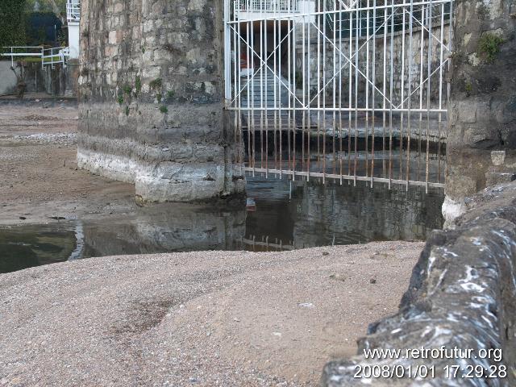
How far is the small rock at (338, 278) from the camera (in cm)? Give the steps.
Edge pixels: (329, 275), (345, 279)
True size ~ 13.2 cm
Apparent size = sqrt((345 - 329)**2 + (279 - 275)**2) = 16 px
Focal length ~ 720 px
Depth = focal length * true size / apparent size = 720 * 13.2 / 16 = 594.0 cm
